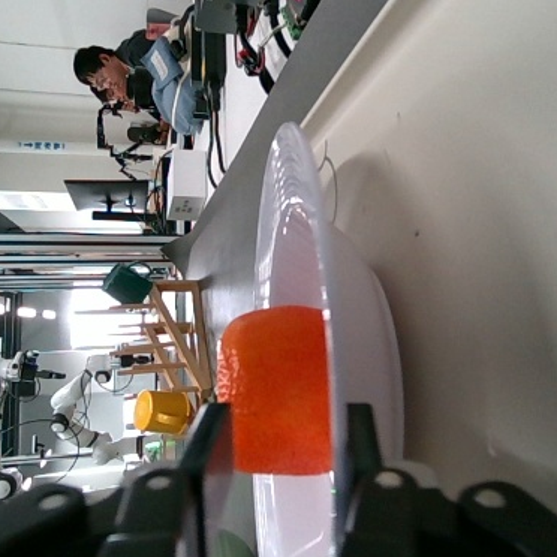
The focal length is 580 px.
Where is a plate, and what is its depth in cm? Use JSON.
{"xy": [325, 261], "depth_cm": 17.6}
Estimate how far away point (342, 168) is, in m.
0.288
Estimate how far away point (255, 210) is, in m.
0.557
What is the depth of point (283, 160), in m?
0.258
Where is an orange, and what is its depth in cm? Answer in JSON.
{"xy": [271, 358], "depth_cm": 20.7}
